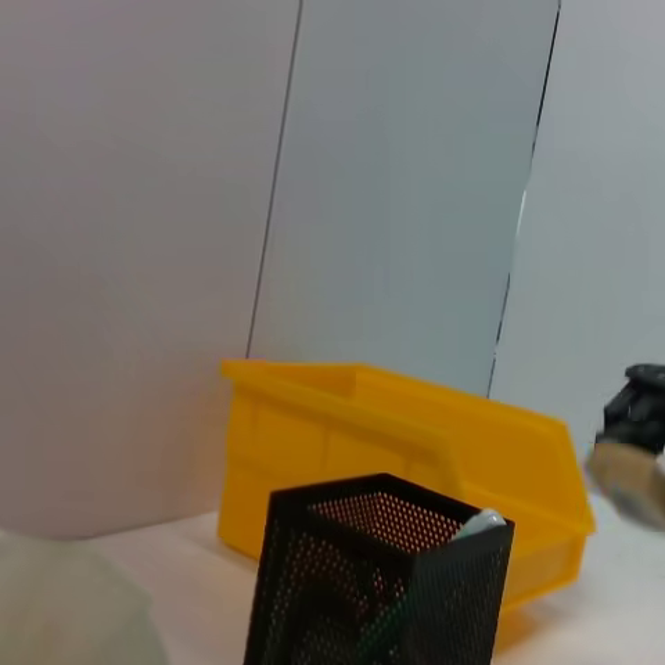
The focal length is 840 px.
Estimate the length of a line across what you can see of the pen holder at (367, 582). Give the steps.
Real span ≈ 9.8 cm
Edges: (259, 570), (506, 570)
Span in the image = 506 - 259 = 247 px
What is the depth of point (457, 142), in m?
0.813
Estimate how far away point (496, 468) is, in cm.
57.5
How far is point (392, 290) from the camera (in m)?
0.768
